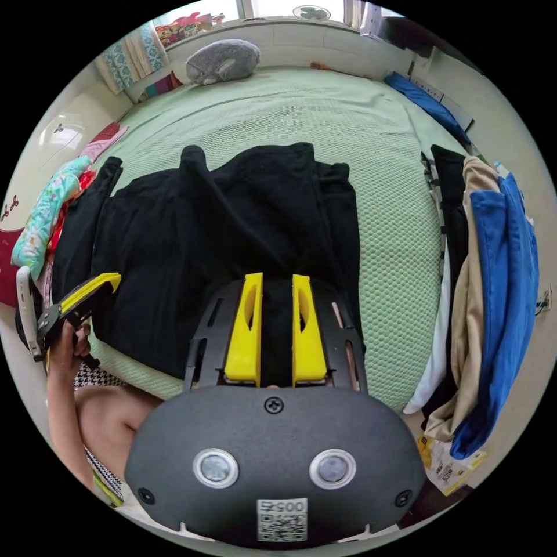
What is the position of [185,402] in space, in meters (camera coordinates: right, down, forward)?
(-0.033, 0.042, 0.041)

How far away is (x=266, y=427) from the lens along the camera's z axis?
0.124ft

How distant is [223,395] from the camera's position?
0.045 m

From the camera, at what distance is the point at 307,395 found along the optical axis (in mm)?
46

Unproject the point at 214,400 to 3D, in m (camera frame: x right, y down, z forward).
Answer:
(-0.022, 0.040, 0.044)

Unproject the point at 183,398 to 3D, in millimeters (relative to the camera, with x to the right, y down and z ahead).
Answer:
(-34, 41, 42)

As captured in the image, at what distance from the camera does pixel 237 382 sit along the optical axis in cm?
5.9

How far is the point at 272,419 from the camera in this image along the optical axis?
0.040m

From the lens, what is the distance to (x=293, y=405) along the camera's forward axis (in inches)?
1.72

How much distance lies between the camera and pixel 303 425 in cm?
3.9

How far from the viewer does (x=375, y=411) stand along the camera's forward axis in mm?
40

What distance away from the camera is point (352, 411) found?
0.041m
